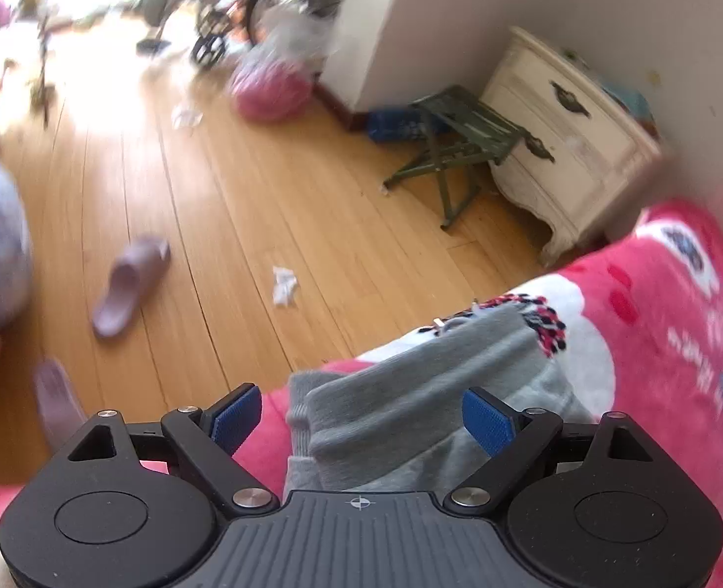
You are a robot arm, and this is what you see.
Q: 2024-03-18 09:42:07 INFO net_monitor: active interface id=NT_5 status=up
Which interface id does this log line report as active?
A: NT_5
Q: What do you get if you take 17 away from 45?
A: 28
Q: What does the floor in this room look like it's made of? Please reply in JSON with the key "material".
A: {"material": "wood"}
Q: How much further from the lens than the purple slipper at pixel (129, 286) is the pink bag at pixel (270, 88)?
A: 32.9 cm
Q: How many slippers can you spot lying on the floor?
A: There are two slippers on the floor.
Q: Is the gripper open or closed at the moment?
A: The gripper is open.
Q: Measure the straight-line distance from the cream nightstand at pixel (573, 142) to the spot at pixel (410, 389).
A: 96.4 cm
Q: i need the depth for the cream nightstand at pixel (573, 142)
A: 82.1 cm
